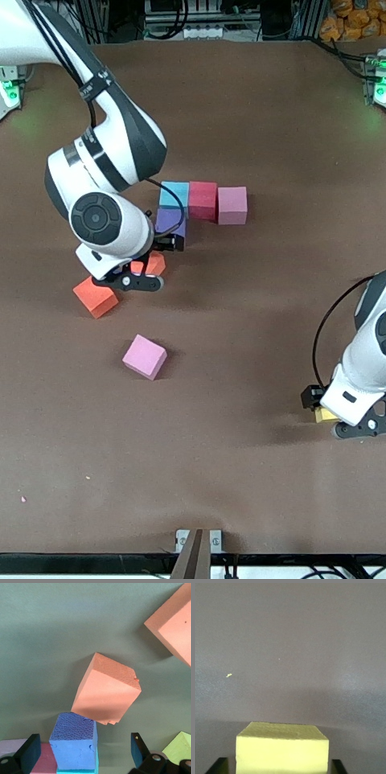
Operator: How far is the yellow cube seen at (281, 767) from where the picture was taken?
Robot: 12.4 centimetres
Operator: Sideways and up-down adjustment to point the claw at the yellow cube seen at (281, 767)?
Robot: right: 0.4 centimetres, up: 2.1 centimetres
